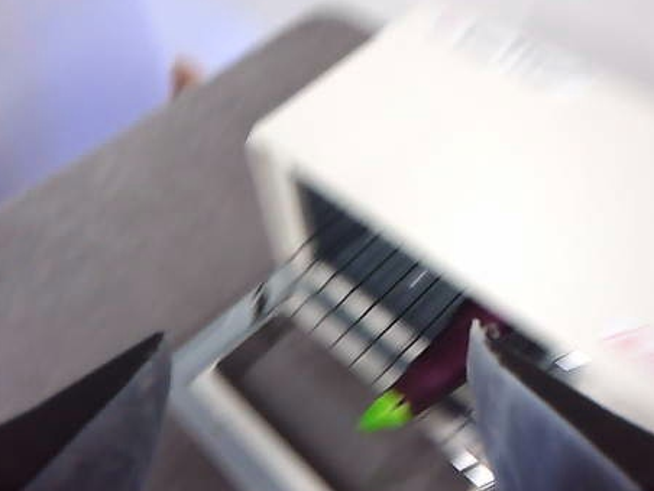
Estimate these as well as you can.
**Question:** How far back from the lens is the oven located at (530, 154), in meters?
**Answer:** 0.442 m

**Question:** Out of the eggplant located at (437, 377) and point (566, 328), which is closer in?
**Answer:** Point (566, 328)

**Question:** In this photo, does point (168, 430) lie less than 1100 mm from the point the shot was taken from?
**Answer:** Yes

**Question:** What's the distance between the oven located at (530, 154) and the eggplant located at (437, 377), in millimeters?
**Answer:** 167 mm

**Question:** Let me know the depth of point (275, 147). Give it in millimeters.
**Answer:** 480 mm

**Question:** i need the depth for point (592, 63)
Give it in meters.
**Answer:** 0.632 m

